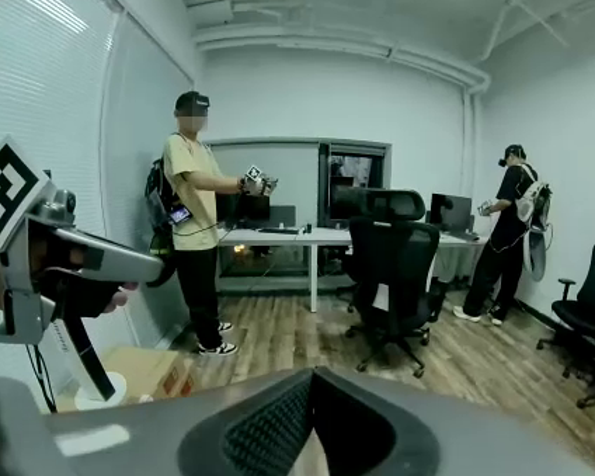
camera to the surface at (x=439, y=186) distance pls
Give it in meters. 2.439 m
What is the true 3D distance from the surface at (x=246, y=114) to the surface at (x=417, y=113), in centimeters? 207.9 cm
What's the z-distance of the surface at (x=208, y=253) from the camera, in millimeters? 1302 mm
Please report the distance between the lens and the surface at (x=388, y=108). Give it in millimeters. 2303 mm
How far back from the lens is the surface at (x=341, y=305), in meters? 2.142 m
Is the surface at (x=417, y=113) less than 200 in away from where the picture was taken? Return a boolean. True
